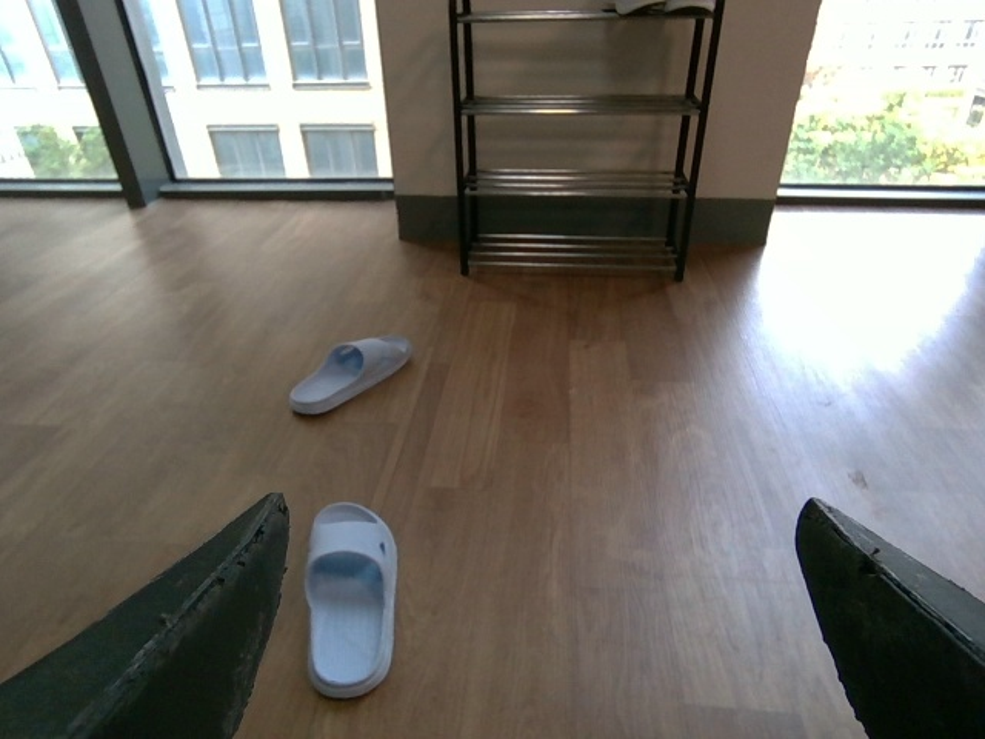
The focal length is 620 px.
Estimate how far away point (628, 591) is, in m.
0.70
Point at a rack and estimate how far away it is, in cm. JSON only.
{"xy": [662, 250], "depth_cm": 158.1}
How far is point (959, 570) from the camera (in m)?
0.72
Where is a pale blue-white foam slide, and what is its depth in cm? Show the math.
Location: (350, 576)
Edges: (350, 504), (350, 696)
Size in the image = 696 − 504 = 192 px
Physical size ≈ 21.6 cm
Depth = focal length × physical size ÷ size in the image = 620 × 21.6 ÷ 192 = 69.8 cm
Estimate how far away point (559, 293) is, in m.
1.35
